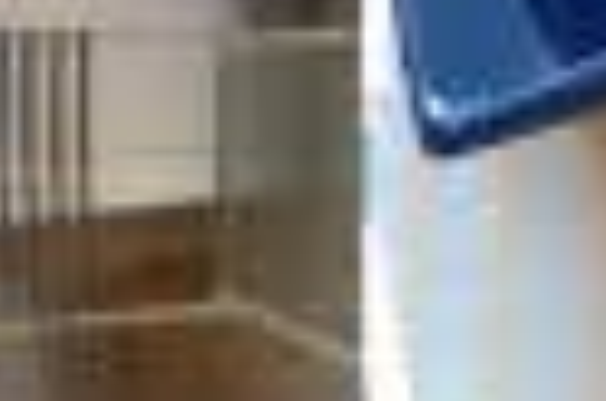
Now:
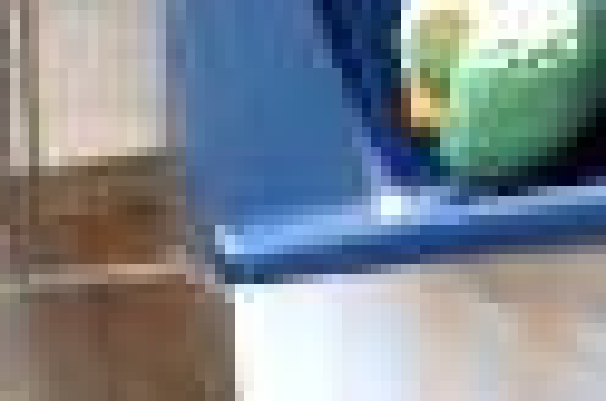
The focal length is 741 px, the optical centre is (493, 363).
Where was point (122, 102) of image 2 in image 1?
[174, 147]
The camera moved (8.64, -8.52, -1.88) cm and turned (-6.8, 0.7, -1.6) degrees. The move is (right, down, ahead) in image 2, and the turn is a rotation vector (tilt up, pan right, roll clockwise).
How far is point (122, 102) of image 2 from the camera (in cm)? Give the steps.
In image 1: (174, 147)
Lens distortion: too large to triangulate
Depth ≈ 134.4 cm
